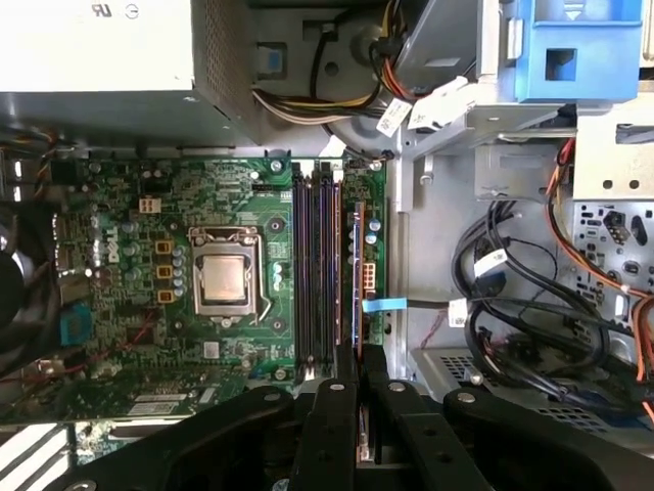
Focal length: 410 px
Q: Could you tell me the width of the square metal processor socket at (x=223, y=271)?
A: approx. 3 cm
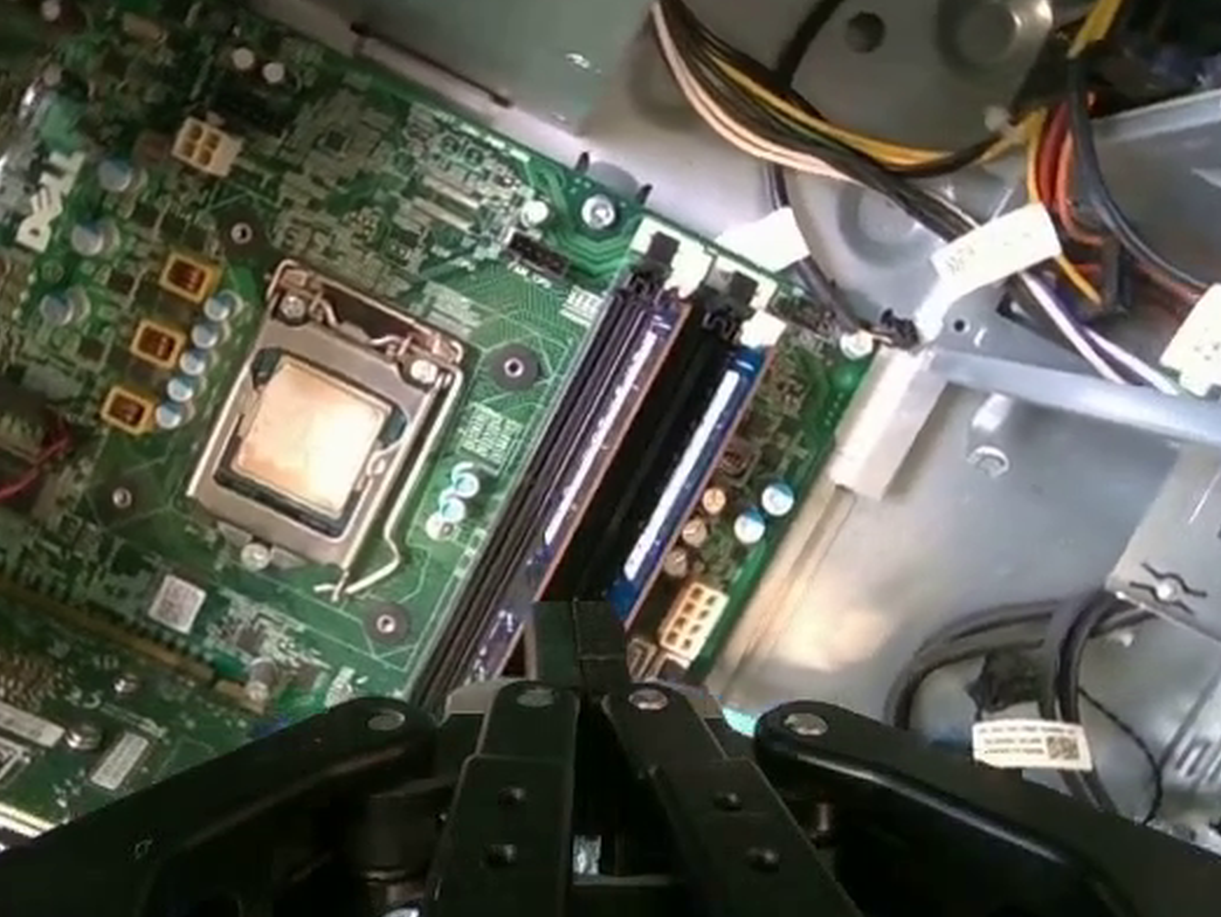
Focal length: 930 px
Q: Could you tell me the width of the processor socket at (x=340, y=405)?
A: approx. 5 cm
